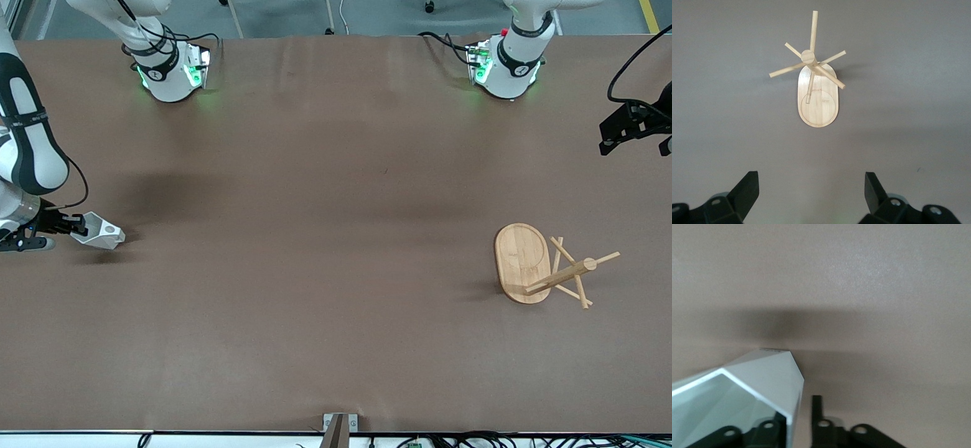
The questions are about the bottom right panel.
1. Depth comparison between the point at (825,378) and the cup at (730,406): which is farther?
the point at (825,378)
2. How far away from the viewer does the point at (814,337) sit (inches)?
approx. 7.9 in
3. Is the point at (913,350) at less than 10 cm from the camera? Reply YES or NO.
NO
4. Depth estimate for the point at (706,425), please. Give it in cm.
approx. 15.1 cm
